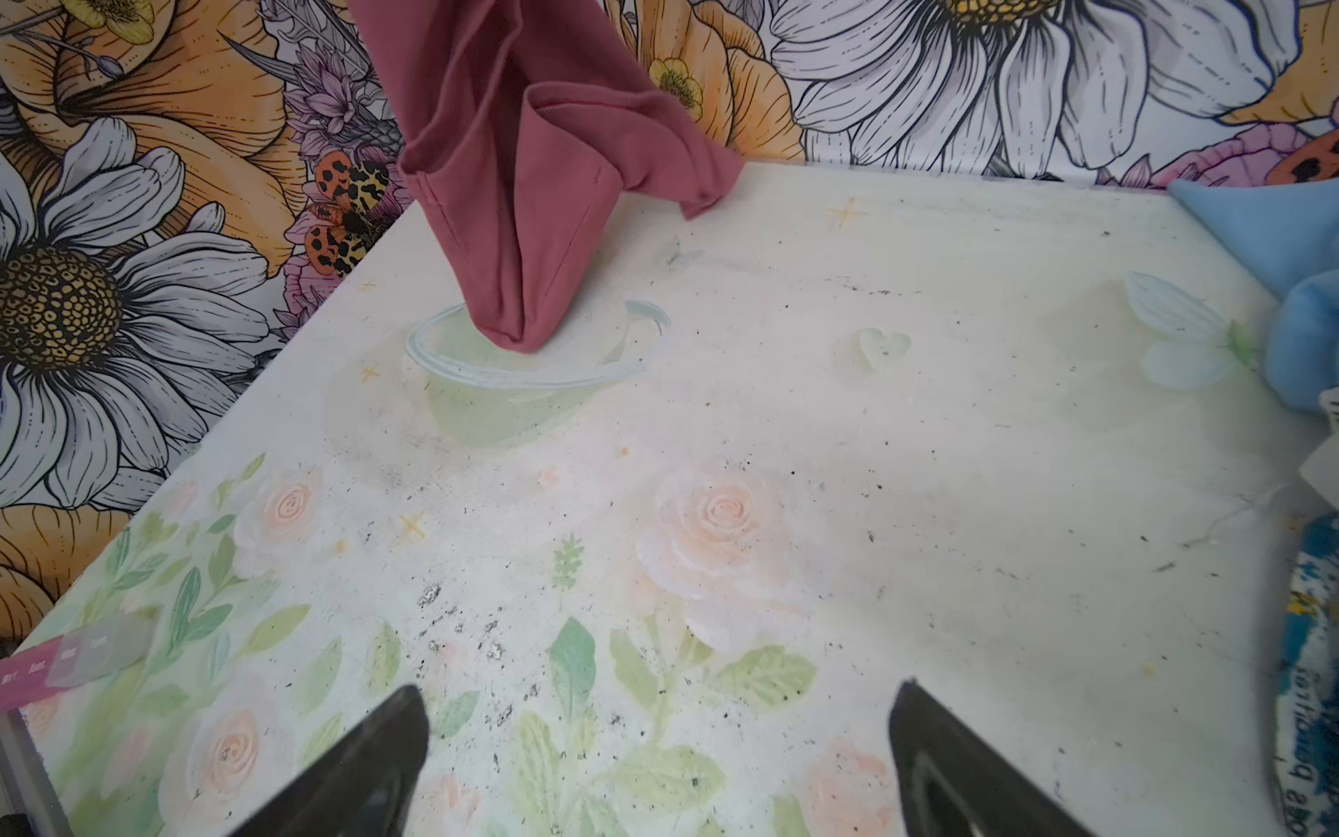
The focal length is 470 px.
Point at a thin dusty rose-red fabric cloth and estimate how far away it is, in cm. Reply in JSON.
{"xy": [537, 117], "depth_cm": 35.6}
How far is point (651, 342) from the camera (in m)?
0.388
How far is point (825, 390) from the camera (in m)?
0.326
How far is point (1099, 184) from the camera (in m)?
0.366
